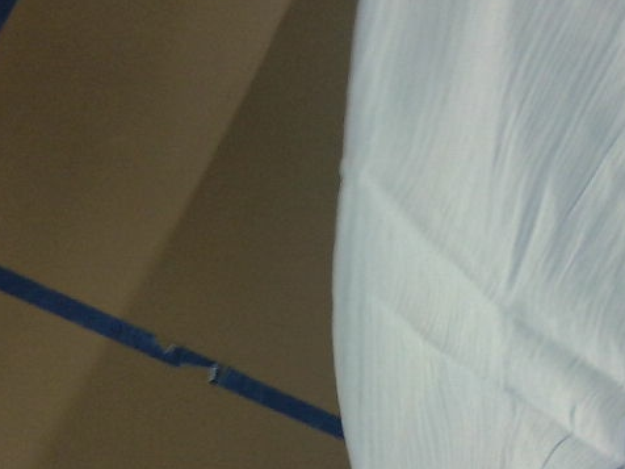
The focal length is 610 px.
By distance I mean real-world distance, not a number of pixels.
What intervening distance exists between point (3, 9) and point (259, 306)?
0.558 feet

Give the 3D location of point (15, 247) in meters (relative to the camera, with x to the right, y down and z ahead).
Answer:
(-0.132, 0.006, 0.273)

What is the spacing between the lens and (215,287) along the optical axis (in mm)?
292

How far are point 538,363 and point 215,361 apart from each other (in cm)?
16.0

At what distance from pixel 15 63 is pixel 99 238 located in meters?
0.082

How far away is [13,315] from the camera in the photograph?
275 mm

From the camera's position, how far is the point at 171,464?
0.293 metres

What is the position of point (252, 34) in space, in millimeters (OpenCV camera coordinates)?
(-27, -91, 285)

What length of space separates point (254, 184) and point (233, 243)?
3.0cm

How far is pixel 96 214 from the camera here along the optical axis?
0.279 metres

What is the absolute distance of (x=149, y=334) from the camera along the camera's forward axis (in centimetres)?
28.7

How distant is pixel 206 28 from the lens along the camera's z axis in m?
0.281

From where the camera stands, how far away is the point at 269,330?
29.8 centimetres

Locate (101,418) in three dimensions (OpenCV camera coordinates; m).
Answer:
(-0.099, 0.087, 0.286)

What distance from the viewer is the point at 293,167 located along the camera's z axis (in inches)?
11.57

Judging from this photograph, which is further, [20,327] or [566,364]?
[566,364]

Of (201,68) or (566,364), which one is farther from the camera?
(566,364)

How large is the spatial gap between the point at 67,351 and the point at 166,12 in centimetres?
15.9

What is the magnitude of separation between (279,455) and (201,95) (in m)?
0.179

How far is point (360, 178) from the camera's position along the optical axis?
27.5 centimetres
